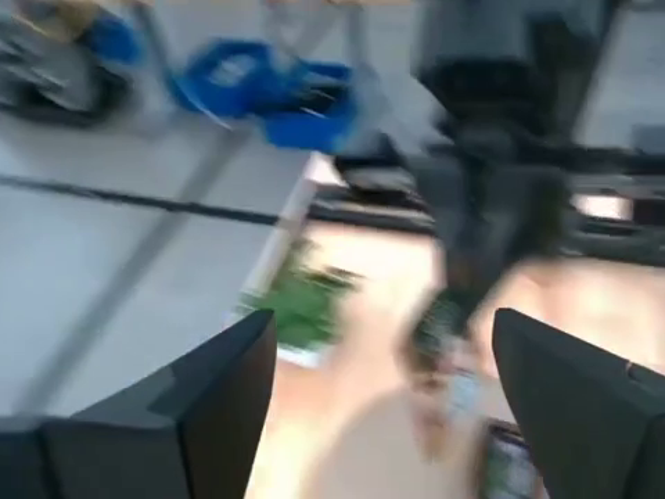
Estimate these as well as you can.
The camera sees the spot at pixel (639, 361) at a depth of 539 mm.
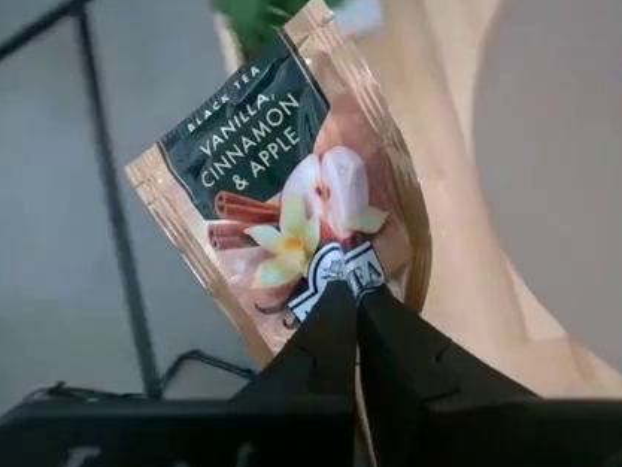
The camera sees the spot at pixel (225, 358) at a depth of 1438 mm.
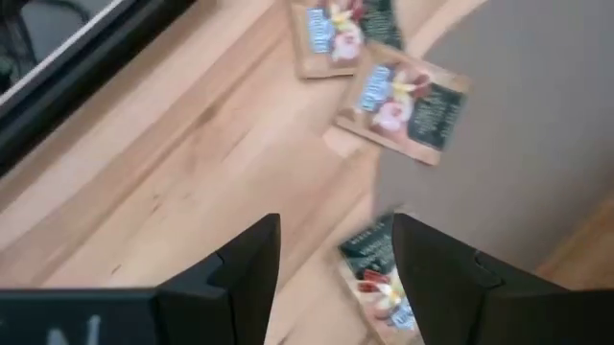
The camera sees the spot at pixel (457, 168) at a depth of 213 mm.
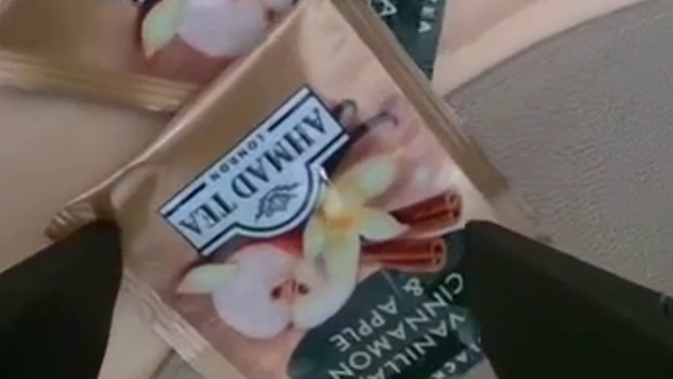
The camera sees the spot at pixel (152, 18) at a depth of 87 mm.
